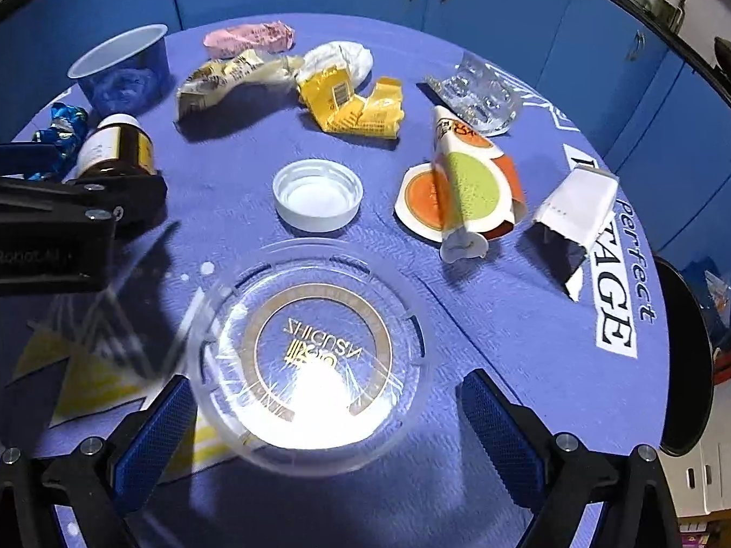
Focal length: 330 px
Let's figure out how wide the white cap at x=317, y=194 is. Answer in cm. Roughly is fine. Roughly 4 cm.
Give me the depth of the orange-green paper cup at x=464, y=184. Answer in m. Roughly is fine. Roughly 0.12 m.
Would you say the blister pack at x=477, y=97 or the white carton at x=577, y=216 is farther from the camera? The blister pack.
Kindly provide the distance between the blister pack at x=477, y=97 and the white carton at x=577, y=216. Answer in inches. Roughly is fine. Roughly 5 in.
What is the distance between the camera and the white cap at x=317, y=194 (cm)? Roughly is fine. Roughly 15 cm.
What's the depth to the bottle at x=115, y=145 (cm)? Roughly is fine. Roughly 12 cm.
